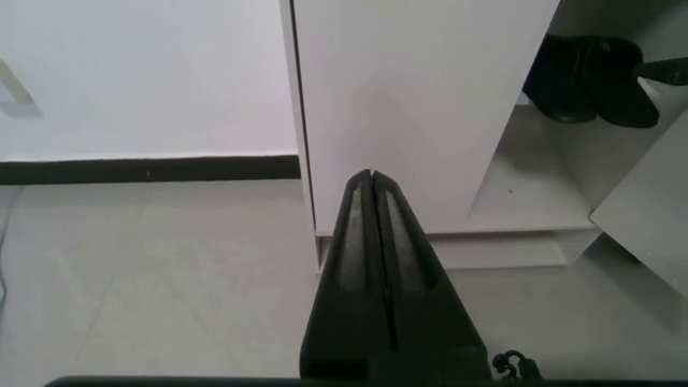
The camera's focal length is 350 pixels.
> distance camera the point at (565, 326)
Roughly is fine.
Maybe 22 in.
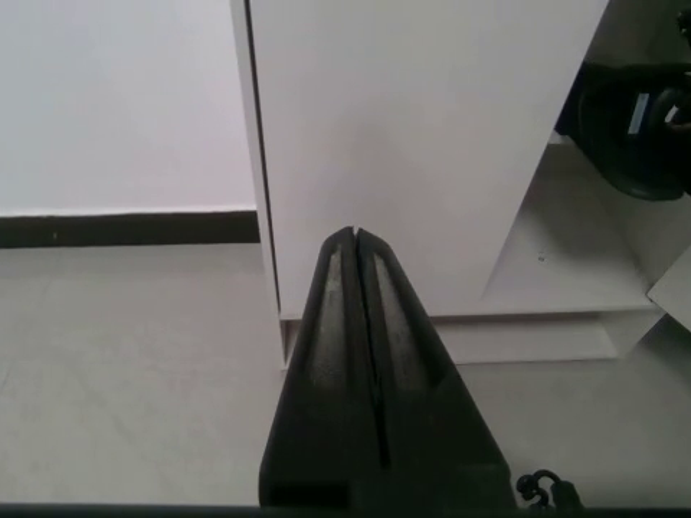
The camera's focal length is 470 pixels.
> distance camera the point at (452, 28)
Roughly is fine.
Maybe 11 in.
